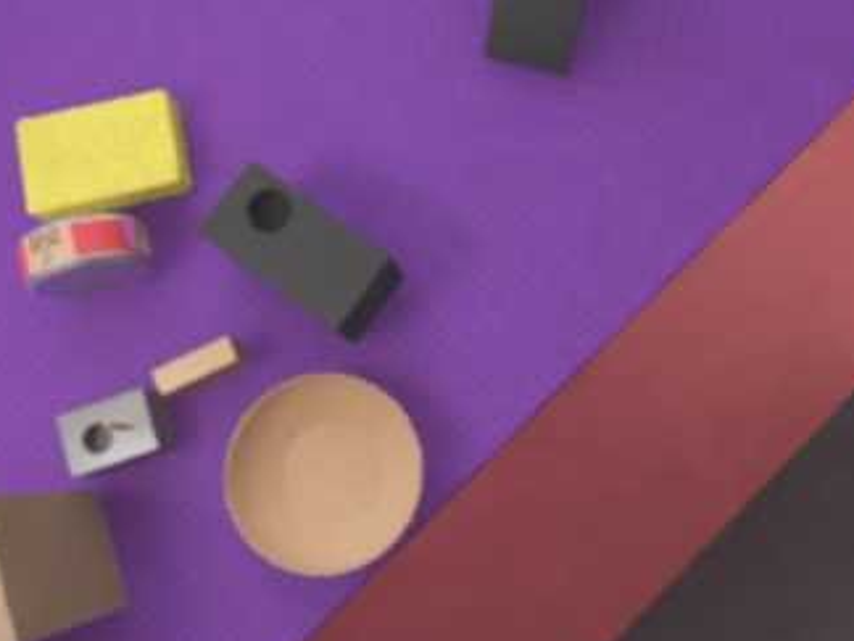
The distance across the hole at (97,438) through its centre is 22 millimeters.
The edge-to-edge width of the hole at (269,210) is 32 millimeters.
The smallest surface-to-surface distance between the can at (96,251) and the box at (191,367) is 73 millimeters.
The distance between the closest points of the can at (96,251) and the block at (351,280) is 45 millimeters.
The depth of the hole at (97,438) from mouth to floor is 21 millimeters.
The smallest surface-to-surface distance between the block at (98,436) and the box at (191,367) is 10 millimeters.
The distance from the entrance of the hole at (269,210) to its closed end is 20 millimeters.
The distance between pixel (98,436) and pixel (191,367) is 87 millimeters.
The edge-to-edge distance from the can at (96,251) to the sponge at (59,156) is 25 millimeters.
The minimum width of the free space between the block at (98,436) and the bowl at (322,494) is 48 millimeters.
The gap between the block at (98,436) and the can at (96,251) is 85 millimeters.
